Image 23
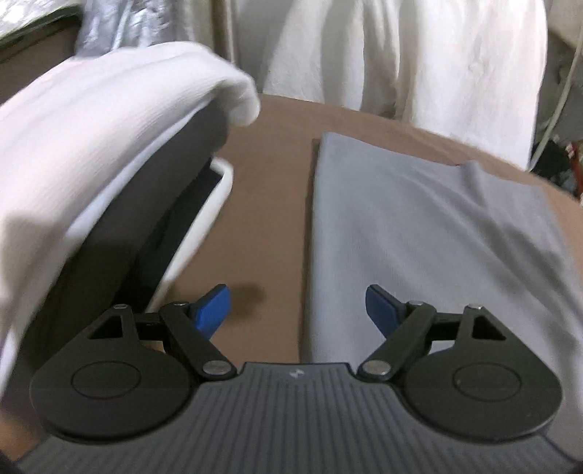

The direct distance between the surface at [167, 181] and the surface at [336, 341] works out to 16.9 cm.
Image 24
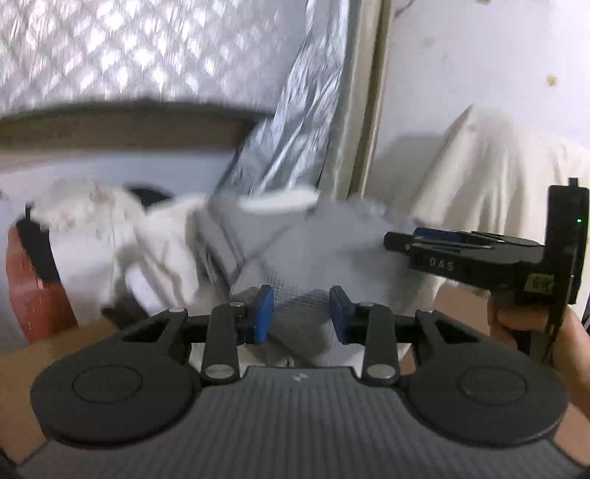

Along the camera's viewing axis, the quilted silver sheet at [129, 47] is 38.2 cm out.
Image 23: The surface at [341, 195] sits 30.7 cm from the camera.
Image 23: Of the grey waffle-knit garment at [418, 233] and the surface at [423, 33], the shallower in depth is the grey waffle-knit garment at [418, 233].
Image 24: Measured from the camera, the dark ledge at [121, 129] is 52.7 cm away.
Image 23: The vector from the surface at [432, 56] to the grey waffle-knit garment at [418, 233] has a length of 48.6 cm.
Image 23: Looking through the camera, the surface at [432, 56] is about 46.5 cm away.
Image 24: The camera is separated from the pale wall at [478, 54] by 78.9 cm.
